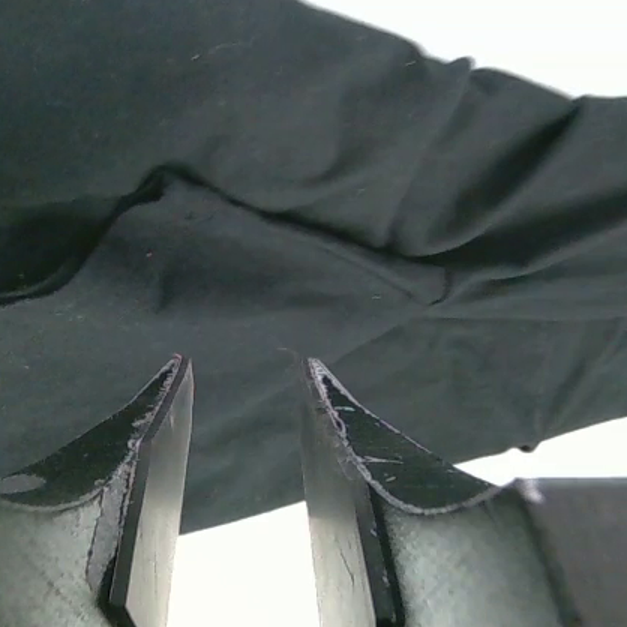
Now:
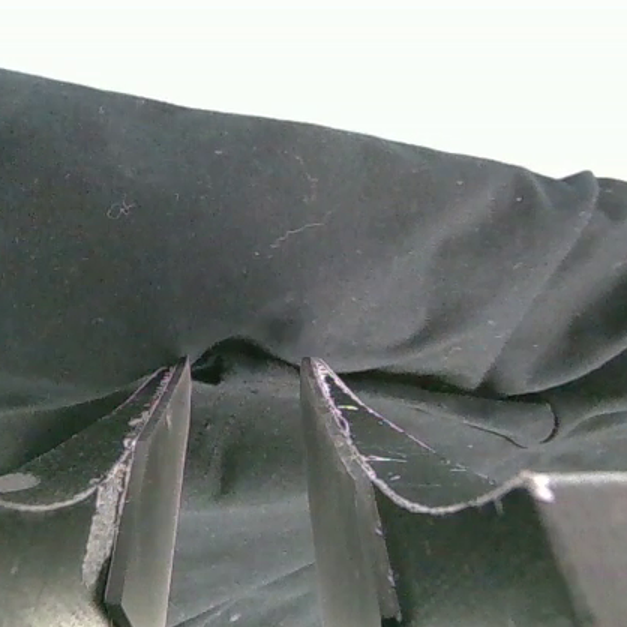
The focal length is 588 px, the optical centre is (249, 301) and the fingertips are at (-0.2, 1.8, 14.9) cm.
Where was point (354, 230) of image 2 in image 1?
[275, 56]
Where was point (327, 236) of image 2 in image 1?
[252, 56]
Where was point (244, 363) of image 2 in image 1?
[182, 181]
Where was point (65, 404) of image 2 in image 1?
[23, 203]
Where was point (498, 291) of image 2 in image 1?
[396, 135]
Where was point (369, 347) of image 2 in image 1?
[288, 176]
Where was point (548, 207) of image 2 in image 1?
[432, 72]
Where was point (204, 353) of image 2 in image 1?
[148, 176]
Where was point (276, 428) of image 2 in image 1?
[210, 258]
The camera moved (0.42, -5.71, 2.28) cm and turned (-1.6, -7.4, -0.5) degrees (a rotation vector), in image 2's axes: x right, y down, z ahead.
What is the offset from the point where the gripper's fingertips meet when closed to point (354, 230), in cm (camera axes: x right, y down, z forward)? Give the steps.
Match in image 1: (275, 56)
Lens distortion: small
Corrected for the turn = (275, 56) rotated by (1.6, 7.4, 0.5) degrees = (355, 33)
Disparity in y = 33 - 230 = -197 px
Pixels from centre = 33 - 301 = -268 px
Depth = (focal length * move down - pixels from centre * move ahead) / disparity = (588 * (-5.71) - (-268) * 2.28) / (-197) = (-3357.48 - (-611.04)) / (-197) = -2746.44 / (-197) = 13.9 cm
Right of the camera = (x - centre x) * depth / focal length = (354 - 249) * 13.9 / 588 = 2.5 cm
Down from the camera = (y - centre y) * depth / focal length = (230 - 301) * 13.9 / 588 = -1.7 cm
From the fingertips = (right, down, depth) - fingertips = (2.5, -1.7, 13.9) - (-0.2, 1.8, 14.9) = (2.7, -3.5, -1.0) cm
If I closed now, would that point be between the fingertips? no
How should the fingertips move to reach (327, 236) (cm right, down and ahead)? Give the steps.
Match in image 1: (252, 56)
Lens distortion: small
Corrected for the turn = (252, 56) rotated by (1.6, 7.4, 0.5) degrees = (331, 34)
Disparity in y = 34 - 236 = -202 px
Pixels from centre = 34 - 301 = -267 px
Depth = (focal length * move down - pixels from centre * move ahead) / disparity = (588 * (-5.71) - (-267) * 2.28) / (-202) = (-3357.48 - (-608.76)) / (-202) = -2748.72 / (-202) = 13.6 cm
Right of the camera = (x - centre x) * depth / focal length = (327 - 249) * 13.6 / 588 = 1.8 cm
Down from the camera = (y - centre y) * depth / focal length = (236 - 301) * 13.6 / 588 = -1.5 cm
From the fingertips = (right, down, depth) - fingertips = (1.8, -1.5, 13.6) - (-0.2, 1.8, 14.9) = (2.0, -3.3, -1.3) cm
If I closed now, would that point be between the fingertips? no
